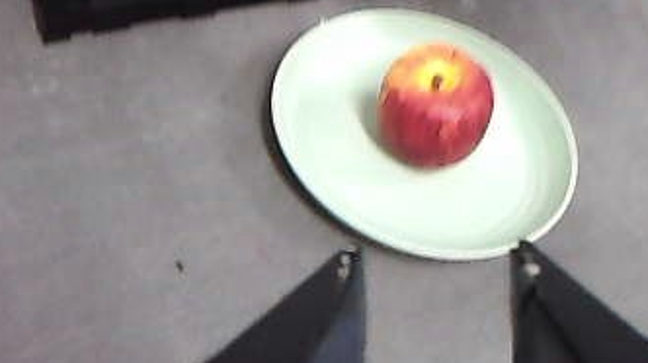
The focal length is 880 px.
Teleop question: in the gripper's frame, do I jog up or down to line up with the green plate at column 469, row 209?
Down.
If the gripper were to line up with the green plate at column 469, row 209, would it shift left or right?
Right.
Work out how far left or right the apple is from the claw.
2 mm left.
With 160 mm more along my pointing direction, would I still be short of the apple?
Yes.
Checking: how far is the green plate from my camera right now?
Approximately 541 mm.
